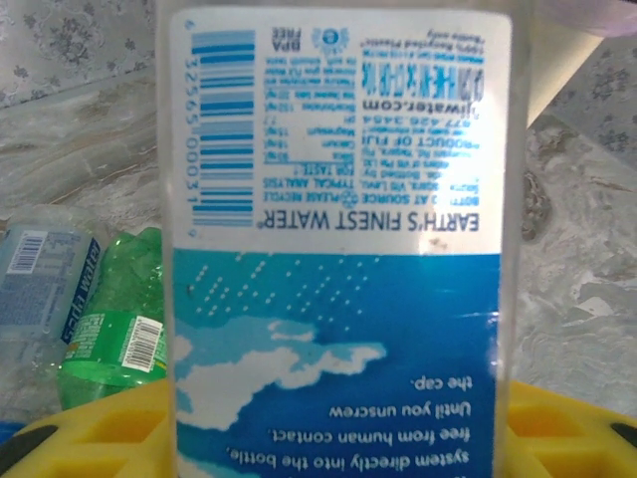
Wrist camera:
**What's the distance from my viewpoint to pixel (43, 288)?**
Depth: 24cm.

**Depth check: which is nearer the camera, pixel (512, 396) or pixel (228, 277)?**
It's pixel (228, 277).

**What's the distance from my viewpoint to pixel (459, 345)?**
The depth is 5cm.

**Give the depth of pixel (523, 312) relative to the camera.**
Somewhere near 35cm.

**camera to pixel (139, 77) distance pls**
The depth is 45cm.

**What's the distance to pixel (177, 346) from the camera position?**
The camera is 5cm from pixel (177, 346).

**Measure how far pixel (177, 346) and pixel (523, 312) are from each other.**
That's roughly 36cm.

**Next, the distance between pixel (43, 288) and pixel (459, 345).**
They're about 27cm apart.

